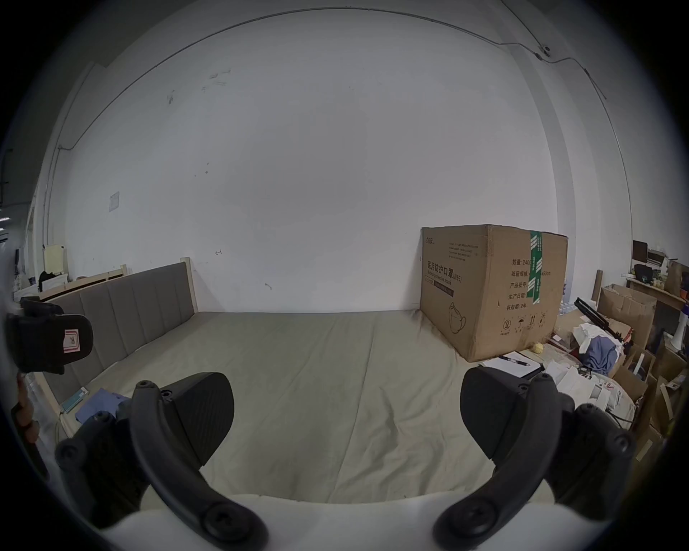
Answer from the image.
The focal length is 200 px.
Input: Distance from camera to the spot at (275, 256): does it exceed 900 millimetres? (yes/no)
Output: Yes.
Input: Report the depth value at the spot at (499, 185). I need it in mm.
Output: 1054
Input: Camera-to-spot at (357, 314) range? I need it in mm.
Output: 1146
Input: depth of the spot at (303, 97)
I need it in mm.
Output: 945
